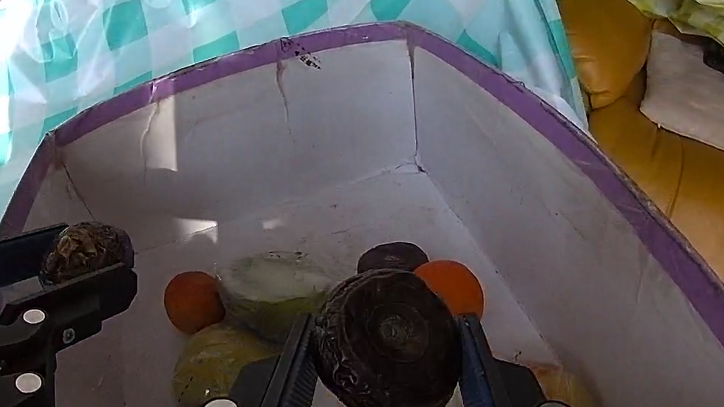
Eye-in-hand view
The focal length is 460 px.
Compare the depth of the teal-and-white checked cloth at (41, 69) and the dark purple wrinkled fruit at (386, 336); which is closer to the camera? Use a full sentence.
Of the teal-and-white checked cloth at (41, 69) and the dark purple wrinkled fruit at (386, 336), the camera is closer to the dark purple wrinkled fruit.
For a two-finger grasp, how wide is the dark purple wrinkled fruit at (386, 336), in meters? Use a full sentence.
The real width of the dark purple wrinkled fruit at (386, 336) is roughly 0.040 m.
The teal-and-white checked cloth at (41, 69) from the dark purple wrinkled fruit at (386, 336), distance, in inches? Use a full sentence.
The estimated distance from the dark purple wrinkled fruit at (386, 336) to the teal-and-white checked cloth at (41, 69) is 24.6 in.
